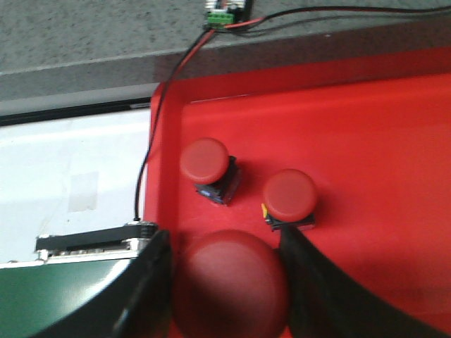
Camera distance of the red tray, in centimeters? Return JSON.
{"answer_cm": 32.5}
Determine the physical width of the red button near <290, 195>. Report lengths in centimeters. Return JSON.
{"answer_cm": 3.6}
the depth at the red button near <290, 195>, in centimeters? Return JSON.
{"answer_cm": 24.2}
